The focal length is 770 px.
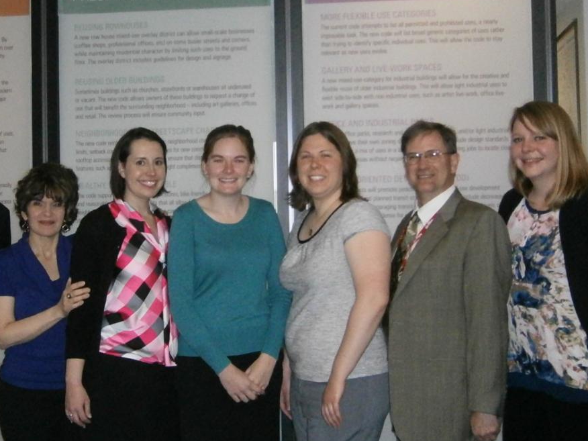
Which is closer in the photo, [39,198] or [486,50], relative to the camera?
[39,198]

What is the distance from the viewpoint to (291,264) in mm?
2488

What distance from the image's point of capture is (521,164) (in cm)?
250

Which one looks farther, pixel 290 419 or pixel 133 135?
pixel 290 419

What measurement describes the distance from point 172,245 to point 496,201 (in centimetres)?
148

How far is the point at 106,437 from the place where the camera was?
242 centimetres

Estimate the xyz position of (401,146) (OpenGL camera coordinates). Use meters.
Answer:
(0.37, 0.26, -2.70)

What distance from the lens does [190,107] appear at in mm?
3288

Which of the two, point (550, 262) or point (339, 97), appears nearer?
point (550, 262)

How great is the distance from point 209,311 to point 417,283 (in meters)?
0.64

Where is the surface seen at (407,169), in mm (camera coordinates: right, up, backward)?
(372, 170, -2600)

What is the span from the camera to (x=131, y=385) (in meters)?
2.42

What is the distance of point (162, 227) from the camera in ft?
8.49

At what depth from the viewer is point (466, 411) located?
232cm

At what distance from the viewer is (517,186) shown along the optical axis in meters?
2.65

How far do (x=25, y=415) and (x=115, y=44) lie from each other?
1.63 meters

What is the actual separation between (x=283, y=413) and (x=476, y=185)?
1.22 m

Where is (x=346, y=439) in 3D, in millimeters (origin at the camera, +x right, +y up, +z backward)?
(154, -658, -2389)

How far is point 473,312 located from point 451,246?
199 millimetres

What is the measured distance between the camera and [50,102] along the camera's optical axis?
3281 mm

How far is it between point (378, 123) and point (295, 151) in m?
0.81
